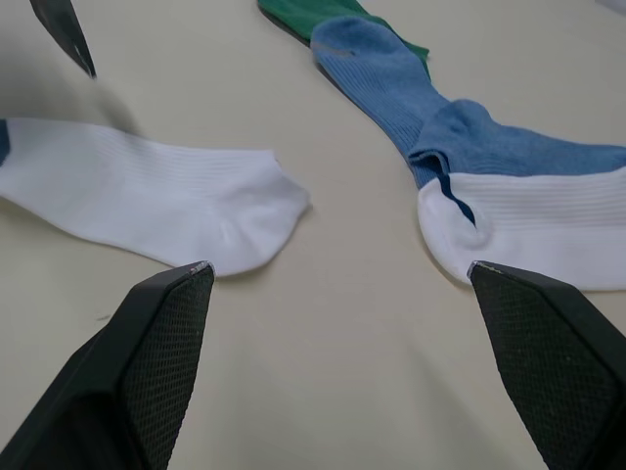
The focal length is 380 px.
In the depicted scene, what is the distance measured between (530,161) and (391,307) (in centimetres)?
17.1

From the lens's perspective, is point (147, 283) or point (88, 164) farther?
point (88, 164)

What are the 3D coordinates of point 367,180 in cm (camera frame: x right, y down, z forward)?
(3.6, -3.4, 25.5)

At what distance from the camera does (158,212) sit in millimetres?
216

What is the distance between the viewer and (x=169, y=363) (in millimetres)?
71

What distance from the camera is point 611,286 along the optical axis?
0.226m

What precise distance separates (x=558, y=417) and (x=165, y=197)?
210 mm

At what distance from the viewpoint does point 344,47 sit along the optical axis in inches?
13.27

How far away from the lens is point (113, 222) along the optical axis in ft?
0.683

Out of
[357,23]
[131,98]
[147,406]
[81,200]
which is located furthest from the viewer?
[357,23]

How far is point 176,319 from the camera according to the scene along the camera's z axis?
0.250 ft

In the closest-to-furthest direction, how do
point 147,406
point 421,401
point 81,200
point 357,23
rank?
point 147,406
point 421,401
point 81,200
point 357,23

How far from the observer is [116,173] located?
23.0 cm

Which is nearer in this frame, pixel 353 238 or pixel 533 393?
pixel 533 393

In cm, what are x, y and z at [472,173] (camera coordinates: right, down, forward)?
(10.9, -3.9, 25.9)

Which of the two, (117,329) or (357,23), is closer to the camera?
(117,329)

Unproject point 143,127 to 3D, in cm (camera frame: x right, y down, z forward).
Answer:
(-11.5, -7.1, 25.9)

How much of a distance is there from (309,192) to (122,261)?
11.3 centimetres

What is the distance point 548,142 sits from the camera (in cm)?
29.4

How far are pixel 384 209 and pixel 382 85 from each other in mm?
132

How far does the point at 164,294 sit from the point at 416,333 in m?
0.148

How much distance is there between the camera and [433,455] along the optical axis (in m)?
0.151

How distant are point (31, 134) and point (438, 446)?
0.289m
